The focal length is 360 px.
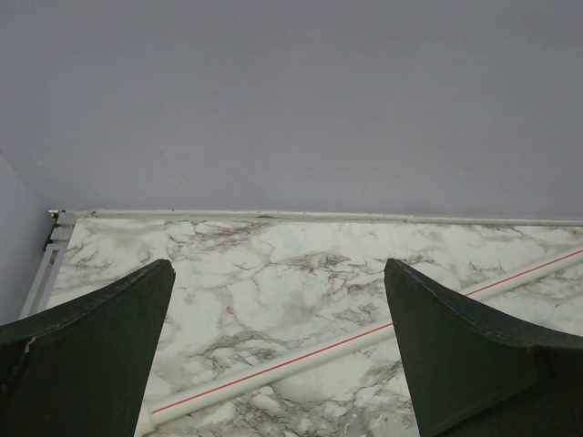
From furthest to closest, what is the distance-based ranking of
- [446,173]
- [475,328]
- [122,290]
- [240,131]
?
[446,173], [240,131], [122,290], [475,328]

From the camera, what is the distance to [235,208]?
1.961 feet

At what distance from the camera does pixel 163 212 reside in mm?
586

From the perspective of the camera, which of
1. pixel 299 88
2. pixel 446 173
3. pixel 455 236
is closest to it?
pixel 299 88

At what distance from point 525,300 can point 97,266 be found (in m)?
0.660

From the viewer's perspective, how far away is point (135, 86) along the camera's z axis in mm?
401

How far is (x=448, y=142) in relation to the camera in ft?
1.605

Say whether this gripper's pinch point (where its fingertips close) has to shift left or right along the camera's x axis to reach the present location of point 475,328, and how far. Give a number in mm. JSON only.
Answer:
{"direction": "right", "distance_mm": 46}

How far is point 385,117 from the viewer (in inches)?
17.72

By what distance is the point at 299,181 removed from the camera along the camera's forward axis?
54.9cm

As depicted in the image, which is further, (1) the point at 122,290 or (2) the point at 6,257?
(2) the point at 6,257

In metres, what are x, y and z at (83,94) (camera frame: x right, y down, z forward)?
(-0.244, -0.148, 0.407)

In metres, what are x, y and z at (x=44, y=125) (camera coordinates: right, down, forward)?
(-0.313, -0.122, 0.441)

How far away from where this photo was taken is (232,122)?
45.0 cm

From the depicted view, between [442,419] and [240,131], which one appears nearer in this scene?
[442,419]

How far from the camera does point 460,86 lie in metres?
0.415

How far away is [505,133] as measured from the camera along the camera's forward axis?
0.478 m

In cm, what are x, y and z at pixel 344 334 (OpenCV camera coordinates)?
(6.8, 15.0, 48.0)

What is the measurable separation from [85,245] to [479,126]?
58.9 centimetres

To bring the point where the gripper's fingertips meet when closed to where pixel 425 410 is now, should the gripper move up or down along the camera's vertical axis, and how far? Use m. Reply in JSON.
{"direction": "down", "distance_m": 0.036}

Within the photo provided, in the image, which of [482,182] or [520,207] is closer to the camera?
[482,182]

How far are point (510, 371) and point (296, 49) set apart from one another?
374 millimetres

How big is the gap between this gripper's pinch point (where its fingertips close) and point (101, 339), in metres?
0.071

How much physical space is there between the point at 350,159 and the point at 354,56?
0.524 ft

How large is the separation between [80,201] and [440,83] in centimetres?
54.9

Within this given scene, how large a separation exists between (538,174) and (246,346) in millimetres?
515

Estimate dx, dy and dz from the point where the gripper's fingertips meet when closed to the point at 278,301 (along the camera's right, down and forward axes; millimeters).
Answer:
(-17, 96, 370)
